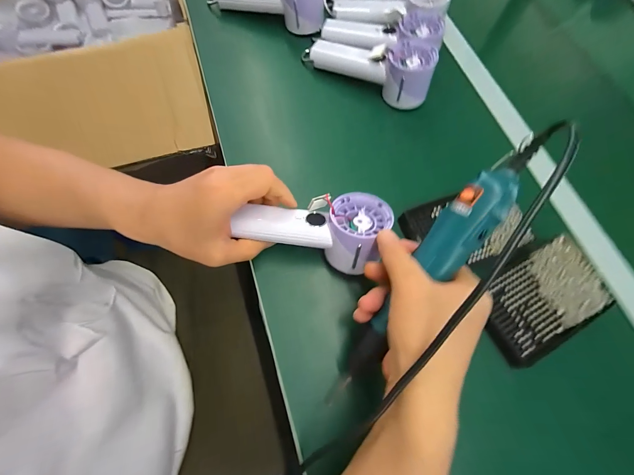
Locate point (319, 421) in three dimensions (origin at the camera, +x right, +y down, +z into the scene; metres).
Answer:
(0.003, 0.184, 0.281)

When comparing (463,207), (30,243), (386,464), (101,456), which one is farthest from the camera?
(30,243)

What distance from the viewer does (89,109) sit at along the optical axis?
0.485 meters

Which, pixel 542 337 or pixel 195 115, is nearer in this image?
pixel 542 337

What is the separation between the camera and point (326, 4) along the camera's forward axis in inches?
17.85

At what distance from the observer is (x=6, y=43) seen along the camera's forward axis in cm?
60.2

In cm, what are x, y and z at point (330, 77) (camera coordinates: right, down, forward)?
(2.2, -24.8, 43.5)

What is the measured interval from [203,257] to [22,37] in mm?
779

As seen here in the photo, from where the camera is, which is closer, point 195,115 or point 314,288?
point 314,288

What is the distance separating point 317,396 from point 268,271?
141mm

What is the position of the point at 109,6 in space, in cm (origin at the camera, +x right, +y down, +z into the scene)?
(-50.9, -56.7, 69.0)

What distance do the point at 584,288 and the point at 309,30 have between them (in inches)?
20.10

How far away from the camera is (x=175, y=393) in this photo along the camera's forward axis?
34.2 centimetres

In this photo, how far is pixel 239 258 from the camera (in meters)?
0.284

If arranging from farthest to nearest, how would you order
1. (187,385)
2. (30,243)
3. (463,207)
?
(187,385) > (30,243) > (463,207)

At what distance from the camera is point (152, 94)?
0.492m

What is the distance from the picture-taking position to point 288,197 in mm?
285

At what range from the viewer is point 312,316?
0.313m

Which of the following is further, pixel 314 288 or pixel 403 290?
pixel 314 288

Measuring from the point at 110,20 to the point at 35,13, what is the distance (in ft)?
0.507

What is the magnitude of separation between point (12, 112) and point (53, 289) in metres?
0.375

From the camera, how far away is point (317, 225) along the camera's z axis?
282mm

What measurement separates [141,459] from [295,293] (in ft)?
0.684
